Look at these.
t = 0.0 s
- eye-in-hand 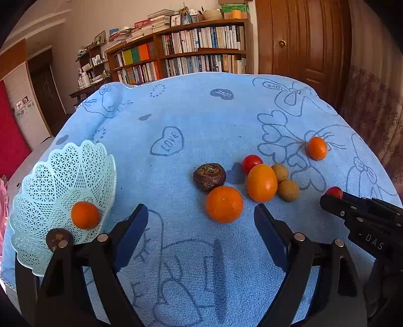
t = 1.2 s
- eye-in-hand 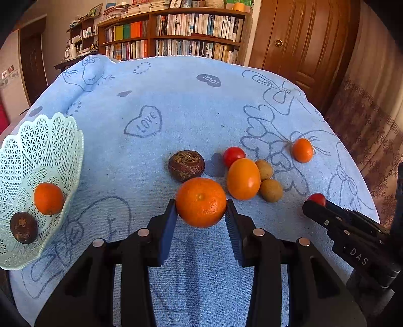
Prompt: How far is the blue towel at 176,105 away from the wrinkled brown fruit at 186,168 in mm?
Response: My estimate is 153 millimeters.

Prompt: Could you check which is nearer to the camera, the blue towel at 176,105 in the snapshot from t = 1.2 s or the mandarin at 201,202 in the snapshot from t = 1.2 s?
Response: Closer: the mandarin

